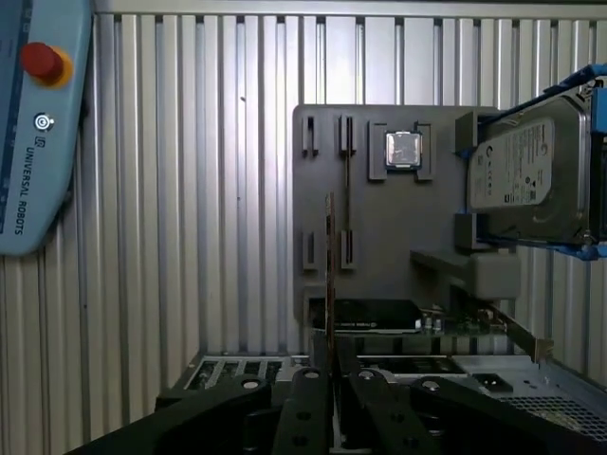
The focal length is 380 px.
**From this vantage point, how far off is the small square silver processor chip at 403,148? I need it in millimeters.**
355 millimeters

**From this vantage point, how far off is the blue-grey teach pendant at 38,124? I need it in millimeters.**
331 millimeters

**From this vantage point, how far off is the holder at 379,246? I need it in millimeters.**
369 millimeters

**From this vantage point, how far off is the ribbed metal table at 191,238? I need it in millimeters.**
372 millimeters

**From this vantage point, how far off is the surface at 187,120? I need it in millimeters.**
368 millimeters

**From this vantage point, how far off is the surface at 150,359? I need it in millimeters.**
375 millimeters

